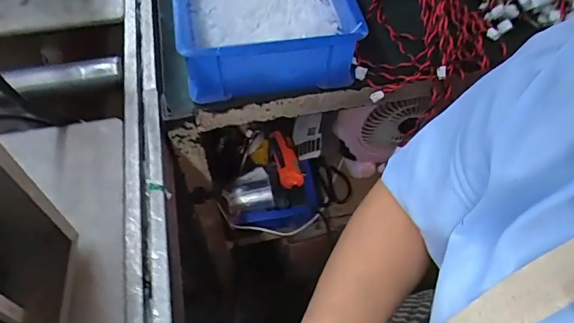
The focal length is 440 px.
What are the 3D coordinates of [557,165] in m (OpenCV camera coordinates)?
(0.135, 0.002, 0.220)

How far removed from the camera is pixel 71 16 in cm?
63.5

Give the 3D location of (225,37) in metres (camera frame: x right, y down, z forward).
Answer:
(-0.076, -0.153, 0.544)

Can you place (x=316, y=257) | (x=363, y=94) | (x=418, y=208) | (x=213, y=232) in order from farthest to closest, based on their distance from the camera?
(x=316, y=257) → (x=213, y=232) → (x=363, y=94) → (x=418, y=208)

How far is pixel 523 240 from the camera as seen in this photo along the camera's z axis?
0.239 metres

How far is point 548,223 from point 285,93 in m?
0.350

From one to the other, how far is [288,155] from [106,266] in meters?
0.461

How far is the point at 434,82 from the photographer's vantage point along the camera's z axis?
556 millimetres

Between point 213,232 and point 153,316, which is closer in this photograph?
point 153,316

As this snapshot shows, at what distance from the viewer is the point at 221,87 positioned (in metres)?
0.509

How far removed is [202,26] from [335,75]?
179 mm

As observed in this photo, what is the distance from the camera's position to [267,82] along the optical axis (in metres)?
0.518

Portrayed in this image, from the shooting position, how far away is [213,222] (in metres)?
0.768

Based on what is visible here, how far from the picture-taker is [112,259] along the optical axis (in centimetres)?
42.3

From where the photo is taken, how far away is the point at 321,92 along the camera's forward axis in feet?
1.768

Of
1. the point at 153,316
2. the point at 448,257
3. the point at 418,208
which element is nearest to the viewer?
the point at 448,257

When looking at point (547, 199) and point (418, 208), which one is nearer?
point (547, 199)

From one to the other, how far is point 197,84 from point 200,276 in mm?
668

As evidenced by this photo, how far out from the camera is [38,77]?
0.594m

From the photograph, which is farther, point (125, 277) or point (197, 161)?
point (197, 161)

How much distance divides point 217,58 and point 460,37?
331mm

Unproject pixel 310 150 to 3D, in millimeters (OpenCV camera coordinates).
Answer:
(47, -23, 883)

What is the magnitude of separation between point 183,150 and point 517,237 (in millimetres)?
417
